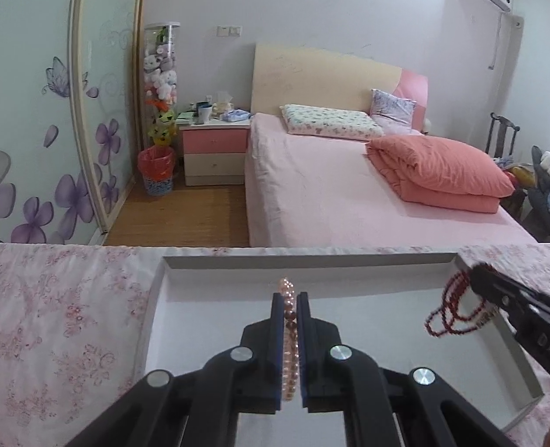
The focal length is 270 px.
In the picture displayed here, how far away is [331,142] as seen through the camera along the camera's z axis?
153.2 centimetres

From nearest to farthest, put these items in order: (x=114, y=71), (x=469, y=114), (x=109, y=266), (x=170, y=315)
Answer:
(x=170, y=315) → (x=109, y=266) → (x=114, y=71) → (x=469, y=114)

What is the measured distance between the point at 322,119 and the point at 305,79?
17.59 inches

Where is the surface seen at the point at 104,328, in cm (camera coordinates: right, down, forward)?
(-15.3, 9.0, 19.0)

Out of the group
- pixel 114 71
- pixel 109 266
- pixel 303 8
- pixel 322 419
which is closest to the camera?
pixel 322 419

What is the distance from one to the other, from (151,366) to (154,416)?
0.465 ft

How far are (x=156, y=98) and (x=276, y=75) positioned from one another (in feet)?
2.802

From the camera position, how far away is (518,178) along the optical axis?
1.502 meters

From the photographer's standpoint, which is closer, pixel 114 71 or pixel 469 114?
pixel 114 71

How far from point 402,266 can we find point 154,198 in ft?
5.696

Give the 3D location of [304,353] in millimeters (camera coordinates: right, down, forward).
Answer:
(9, 41, 78)

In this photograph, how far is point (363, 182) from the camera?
1.167 metres

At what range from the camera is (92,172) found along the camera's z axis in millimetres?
1160

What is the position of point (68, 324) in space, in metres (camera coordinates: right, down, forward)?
(-0.196, 0.091, 0.183)

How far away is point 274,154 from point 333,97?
0.947m

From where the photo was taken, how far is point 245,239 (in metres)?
1.439

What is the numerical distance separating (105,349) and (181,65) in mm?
2027

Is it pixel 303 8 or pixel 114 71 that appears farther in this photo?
pixel 303 8

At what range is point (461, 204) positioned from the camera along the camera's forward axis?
103.7cm

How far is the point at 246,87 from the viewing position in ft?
6.012

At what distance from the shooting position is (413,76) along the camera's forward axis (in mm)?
1814

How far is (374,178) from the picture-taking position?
1.216m

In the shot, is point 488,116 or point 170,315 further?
point 488,116
